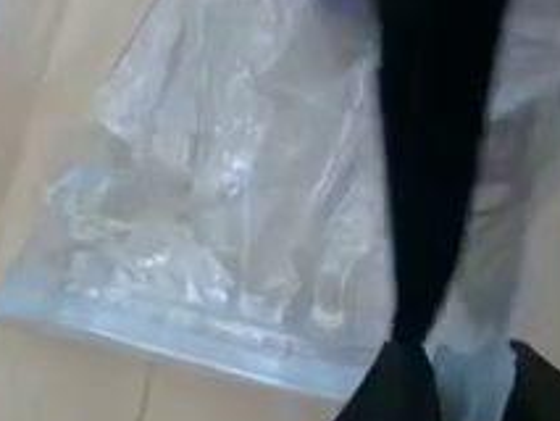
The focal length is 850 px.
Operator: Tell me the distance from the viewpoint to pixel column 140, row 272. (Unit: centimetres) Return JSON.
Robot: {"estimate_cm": 19.3}
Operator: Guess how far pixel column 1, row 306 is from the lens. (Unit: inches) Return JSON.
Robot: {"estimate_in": 7.8}
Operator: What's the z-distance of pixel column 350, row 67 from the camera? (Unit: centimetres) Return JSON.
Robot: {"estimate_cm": 20.5}
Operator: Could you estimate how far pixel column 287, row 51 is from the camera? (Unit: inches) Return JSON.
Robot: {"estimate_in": 8.3}
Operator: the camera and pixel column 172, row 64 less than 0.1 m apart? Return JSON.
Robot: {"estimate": false}
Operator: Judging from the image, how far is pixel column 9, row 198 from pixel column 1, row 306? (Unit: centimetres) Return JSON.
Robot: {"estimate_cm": 2.7}
